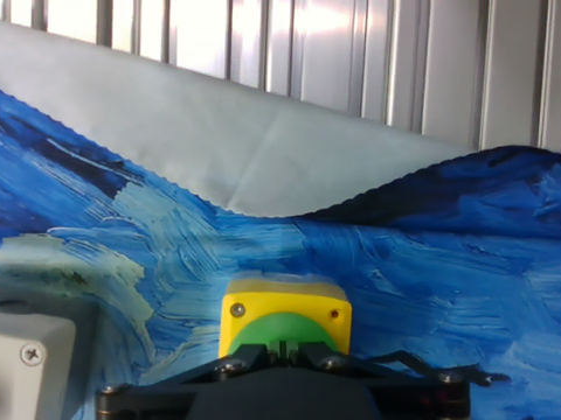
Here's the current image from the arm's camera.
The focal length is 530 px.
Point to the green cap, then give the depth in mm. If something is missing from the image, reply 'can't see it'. (x=283, y=330), 246 mm
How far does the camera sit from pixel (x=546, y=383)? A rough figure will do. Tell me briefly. Estimated at 355 mm.
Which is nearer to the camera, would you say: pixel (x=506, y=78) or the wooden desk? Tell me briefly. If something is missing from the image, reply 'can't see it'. can't see it
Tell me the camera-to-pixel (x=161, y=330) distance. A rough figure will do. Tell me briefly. Around 345 mm.
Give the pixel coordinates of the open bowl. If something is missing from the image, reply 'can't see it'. can't see it
